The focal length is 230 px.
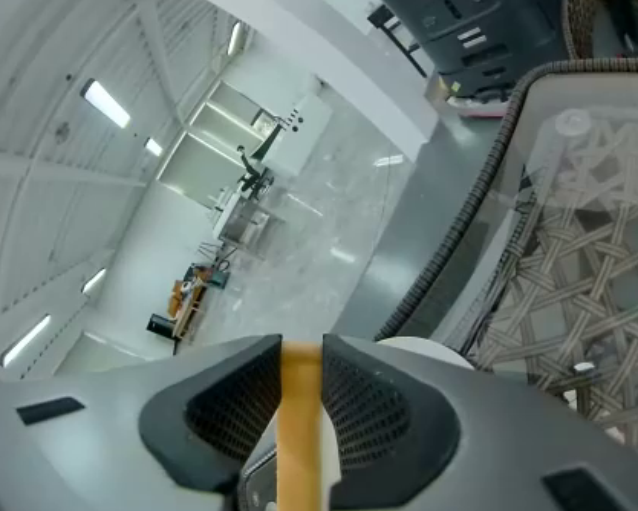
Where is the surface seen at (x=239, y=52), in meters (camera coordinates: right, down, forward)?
(-1.922, -4.947, 4.197)

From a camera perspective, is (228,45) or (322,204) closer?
(322,204)

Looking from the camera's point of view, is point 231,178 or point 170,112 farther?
point 231,178

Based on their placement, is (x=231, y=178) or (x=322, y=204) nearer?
(x=322, y=204)

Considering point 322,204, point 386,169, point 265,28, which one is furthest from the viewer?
point 322,204

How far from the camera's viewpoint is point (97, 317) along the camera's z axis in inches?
173.32

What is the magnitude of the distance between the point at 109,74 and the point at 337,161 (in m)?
2.886

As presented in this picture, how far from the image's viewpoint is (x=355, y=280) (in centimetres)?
165.5

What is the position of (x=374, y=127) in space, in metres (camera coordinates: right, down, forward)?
(0.621, -1.374, 2.259)

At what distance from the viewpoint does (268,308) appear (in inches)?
99.89

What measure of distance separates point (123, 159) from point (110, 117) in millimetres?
1738

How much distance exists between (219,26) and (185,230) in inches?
180.65

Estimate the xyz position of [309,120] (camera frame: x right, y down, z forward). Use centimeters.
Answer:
(-13.1, -223.3, 342.1)

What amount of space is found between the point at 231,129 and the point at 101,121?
3486 millimetres

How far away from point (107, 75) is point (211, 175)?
3.691 metres

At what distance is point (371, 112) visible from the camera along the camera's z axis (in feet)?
3.609

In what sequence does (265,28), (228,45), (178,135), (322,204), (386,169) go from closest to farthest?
1. (265,28)
2. (386,169)
3. (322,204)
4. (228,45)
5. (178,135)

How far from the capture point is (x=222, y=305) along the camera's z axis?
12.604ft

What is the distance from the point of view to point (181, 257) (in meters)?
5.230

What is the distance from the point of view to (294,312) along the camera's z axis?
6.928ft

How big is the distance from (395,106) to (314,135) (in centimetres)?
288.4

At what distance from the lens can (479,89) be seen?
0.721 m

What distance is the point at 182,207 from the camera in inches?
197.62
